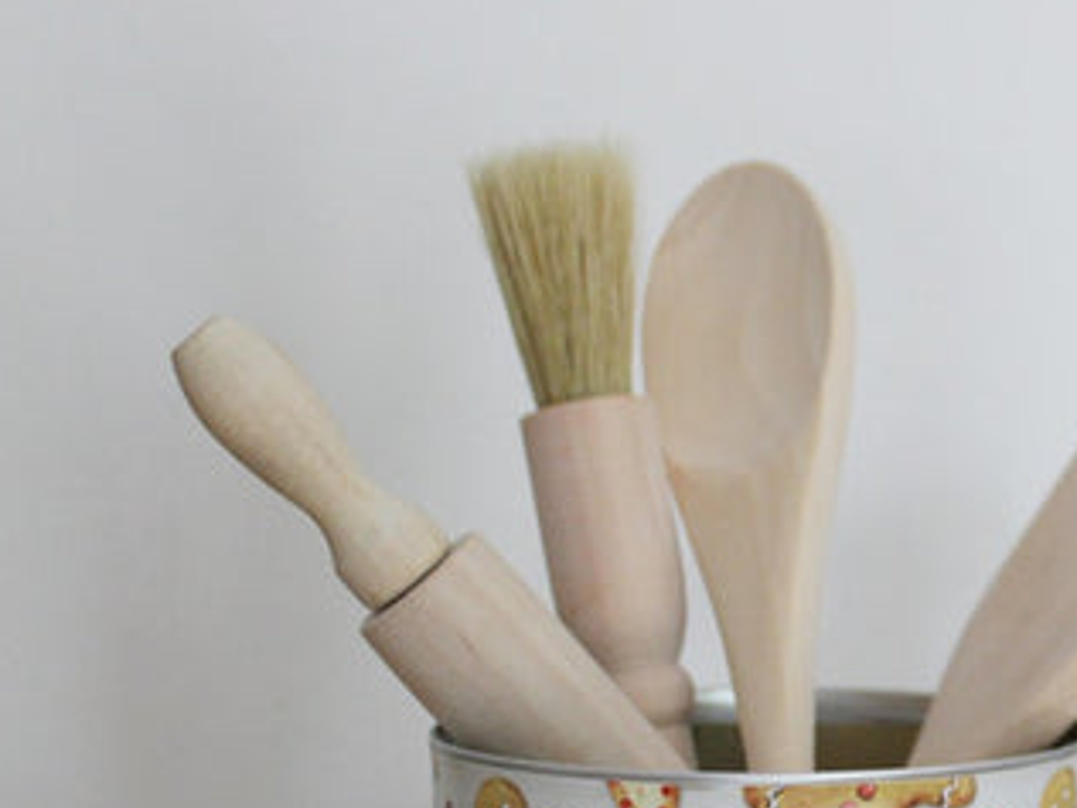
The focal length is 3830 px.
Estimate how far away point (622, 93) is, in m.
0.876
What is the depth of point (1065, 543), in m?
0.657
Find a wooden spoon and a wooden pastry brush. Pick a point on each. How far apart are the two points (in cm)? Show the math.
Wooden spoon: at (751, 424), depth ≈ 63.9 cm
Wooden pastry brush: at (587, 414), depth ≈ 63.6 cm
Difference across the image ≈ 2.7 cm
Depth difference = 63.9 − 63.6 = 0.3 cm
Straight-line distance = √(difference across the image² + depth difference²) = √(2.7² + 0.3²) = 2.7 cm
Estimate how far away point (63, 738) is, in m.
0.884
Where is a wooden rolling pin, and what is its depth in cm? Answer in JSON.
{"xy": [417, 574], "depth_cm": 60.7}
